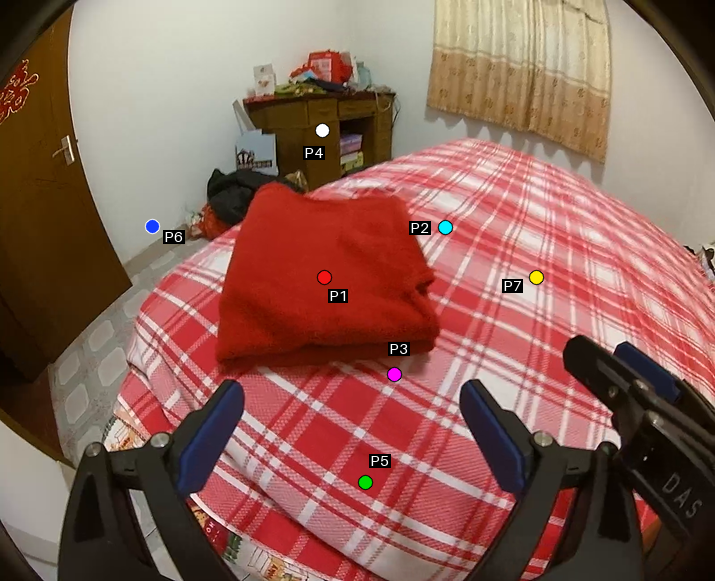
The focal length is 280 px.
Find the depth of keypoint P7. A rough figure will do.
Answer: about 303 millimetres
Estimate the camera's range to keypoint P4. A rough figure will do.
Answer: about 1436 millimetres
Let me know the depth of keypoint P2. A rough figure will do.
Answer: about 372 millimetres
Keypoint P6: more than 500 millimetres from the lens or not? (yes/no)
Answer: yes
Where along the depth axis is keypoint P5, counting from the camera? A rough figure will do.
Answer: about 152 millimetres
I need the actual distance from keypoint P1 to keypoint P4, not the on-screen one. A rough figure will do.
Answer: about 1618 millimetres
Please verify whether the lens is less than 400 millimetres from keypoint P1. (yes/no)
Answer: yes
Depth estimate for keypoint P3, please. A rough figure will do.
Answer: about 206 millimetres
